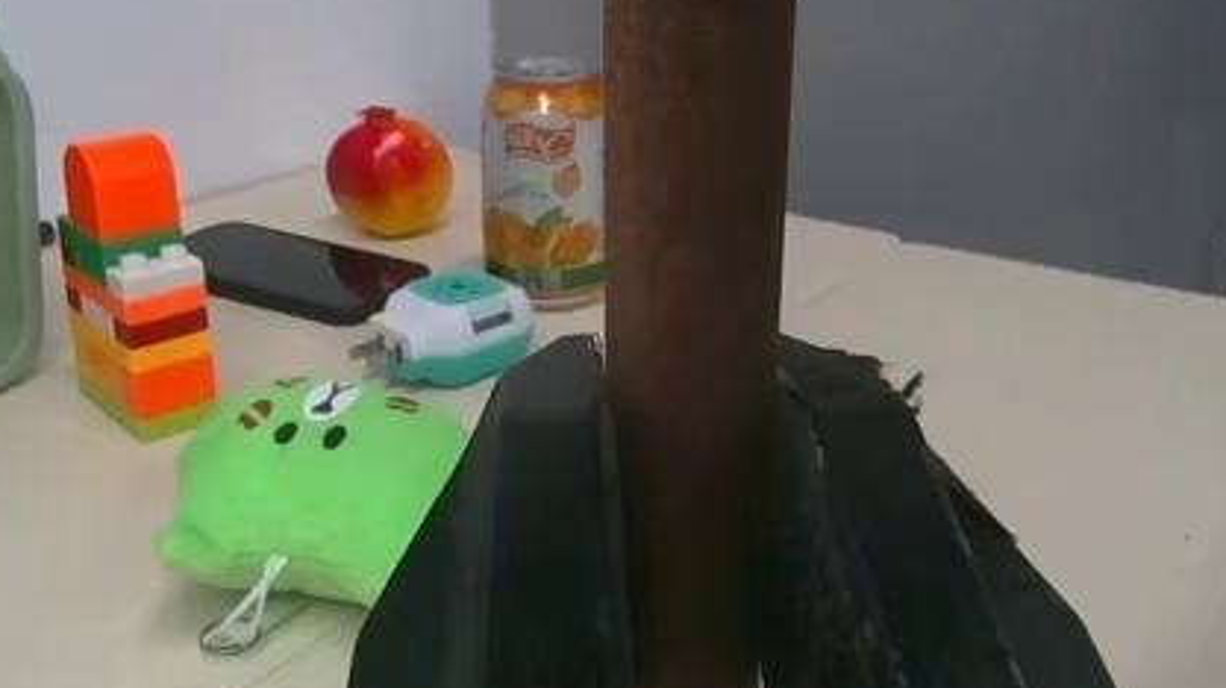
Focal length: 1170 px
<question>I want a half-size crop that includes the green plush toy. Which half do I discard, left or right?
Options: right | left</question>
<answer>right</answer>
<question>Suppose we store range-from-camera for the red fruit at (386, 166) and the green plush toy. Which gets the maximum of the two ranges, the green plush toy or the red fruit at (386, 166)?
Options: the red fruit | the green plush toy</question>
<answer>the red fruit</answer>
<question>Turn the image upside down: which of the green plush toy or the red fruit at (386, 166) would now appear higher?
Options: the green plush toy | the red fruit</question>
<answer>the green plush toy</answer>
